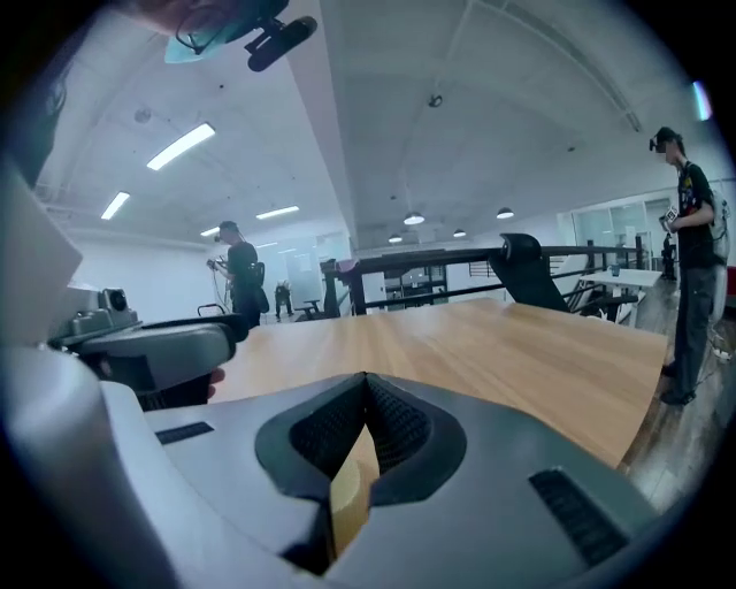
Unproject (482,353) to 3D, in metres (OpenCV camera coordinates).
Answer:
(0.238, 0.134, 0.316)

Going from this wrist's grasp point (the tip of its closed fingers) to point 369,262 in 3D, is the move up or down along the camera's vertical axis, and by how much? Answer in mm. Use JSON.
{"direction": "up", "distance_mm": 195}

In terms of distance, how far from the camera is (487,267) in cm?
569.3

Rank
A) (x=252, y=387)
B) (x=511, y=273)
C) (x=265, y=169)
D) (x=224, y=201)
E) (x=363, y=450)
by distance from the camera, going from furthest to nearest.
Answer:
(x=224, y=201) > (x=265, y=169) > (x=511, y=273) > (x=252, y=387) > (x=363, y=450)

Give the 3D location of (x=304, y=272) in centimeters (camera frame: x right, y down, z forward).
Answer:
(-202.3, -56.8, 517.0)

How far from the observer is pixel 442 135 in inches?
94.22

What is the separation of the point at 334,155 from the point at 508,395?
2.035 metres

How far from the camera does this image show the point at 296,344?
0.511 m

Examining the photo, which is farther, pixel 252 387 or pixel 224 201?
pixel 224 201

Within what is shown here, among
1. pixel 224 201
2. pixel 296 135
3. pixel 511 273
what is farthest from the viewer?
pixel 224 201

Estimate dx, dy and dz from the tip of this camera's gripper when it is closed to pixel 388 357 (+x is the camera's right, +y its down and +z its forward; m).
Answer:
(0.049, 0.098, 0.268)

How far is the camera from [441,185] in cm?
415.5

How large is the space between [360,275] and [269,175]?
4007 mm

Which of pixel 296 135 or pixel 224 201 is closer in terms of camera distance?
pixel 296 135

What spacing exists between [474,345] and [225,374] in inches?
23.67

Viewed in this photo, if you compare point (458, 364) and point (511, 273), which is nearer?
point (458, 364)

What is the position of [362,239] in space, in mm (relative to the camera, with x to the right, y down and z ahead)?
(-250, -1928, 6454)

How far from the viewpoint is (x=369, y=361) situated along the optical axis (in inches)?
14.31

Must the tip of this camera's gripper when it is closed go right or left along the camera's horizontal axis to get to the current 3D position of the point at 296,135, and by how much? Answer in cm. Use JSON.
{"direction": "left", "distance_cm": 125.6}

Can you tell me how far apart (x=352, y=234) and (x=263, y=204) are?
2719 mm

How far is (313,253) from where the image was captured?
16.847ft

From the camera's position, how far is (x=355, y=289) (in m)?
0.909

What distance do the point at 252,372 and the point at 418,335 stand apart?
17.42 inches

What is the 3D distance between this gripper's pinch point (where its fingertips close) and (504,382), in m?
0.264

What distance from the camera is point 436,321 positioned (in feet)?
1.874

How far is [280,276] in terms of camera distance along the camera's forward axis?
5160 millimetres

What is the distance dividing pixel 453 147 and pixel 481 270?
472.3cm
